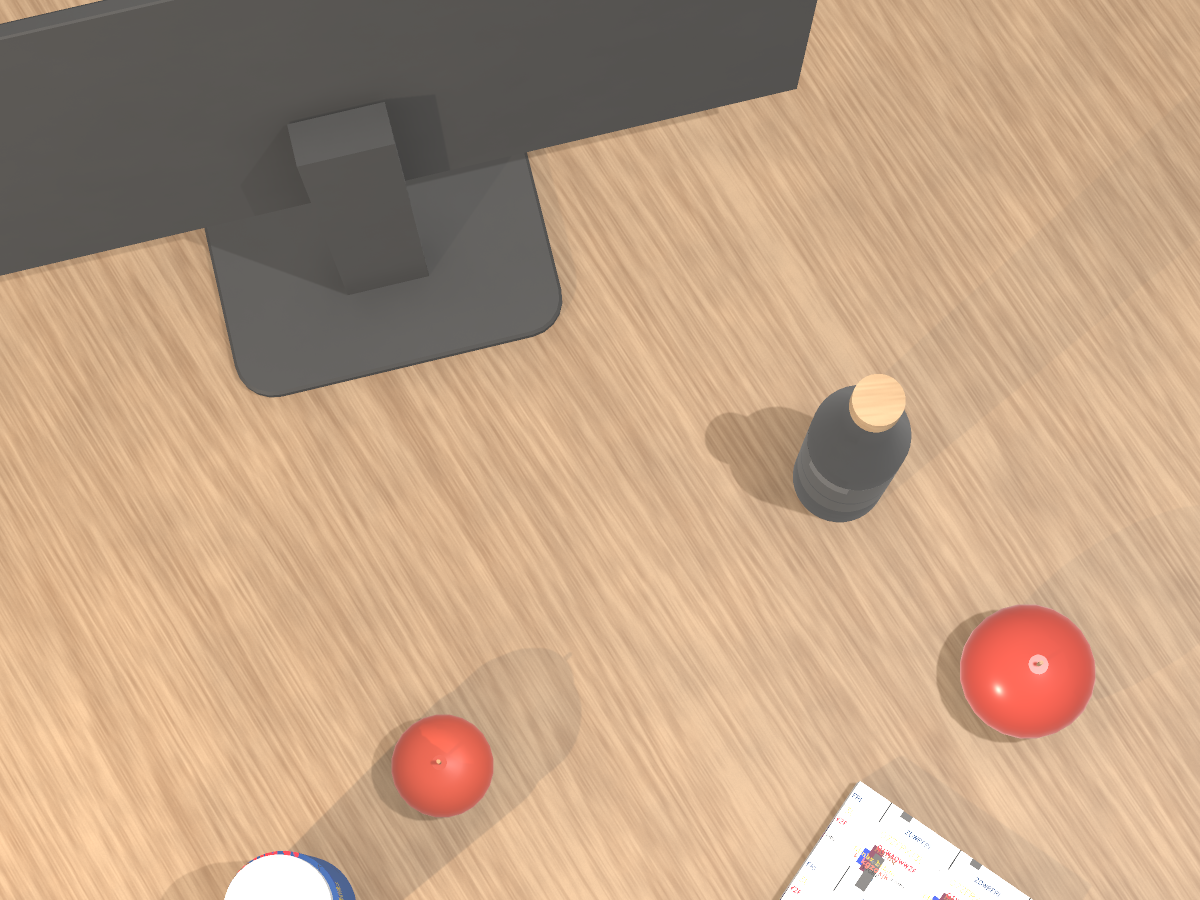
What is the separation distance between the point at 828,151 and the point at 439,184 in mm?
261

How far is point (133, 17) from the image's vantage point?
1136mm

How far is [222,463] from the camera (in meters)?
1.566

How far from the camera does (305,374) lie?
5.143 ft

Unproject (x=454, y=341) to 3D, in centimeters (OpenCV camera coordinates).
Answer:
(-9.5, -7.1, 157.2)

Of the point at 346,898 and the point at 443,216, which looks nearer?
the point at 346,898

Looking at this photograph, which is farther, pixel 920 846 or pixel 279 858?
pixel 920 846

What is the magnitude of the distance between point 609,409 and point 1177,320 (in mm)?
380

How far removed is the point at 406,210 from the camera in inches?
56.48

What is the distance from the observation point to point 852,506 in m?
1.500

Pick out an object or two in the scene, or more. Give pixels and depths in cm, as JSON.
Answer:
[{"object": "bottle", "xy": [853, 449], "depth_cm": 139.3}]

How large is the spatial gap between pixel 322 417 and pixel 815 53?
413 millimetres

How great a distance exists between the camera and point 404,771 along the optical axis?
4.841 ft

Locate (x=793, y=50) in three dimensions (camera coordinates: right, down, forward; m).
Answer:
(0.113, -0.234, 1.406)

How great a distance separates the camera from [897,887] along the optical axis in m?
1.493

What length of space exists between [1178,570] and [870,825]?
0.263m

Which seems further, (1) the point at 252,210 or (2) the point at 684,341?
(2) the point at 684,341

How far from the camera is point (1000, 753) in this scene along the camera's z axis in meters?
1.529
